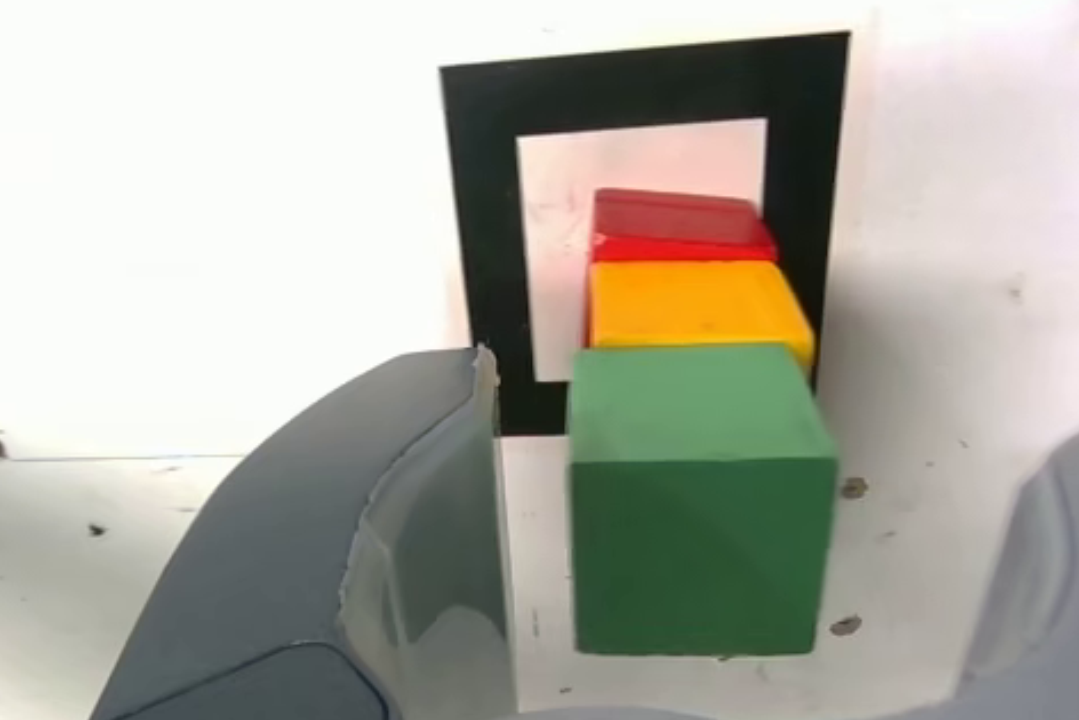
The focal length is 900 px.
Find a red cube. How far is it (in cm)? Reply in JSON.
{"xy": [636, 222], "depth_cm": 21.0}
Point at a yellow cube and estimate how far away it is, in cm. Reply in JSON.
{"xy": [645, 302], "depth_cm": 18.4}
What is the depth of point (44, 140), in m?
0.240
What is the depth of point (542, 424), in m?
0.269
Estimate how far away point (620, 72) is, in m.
0.217
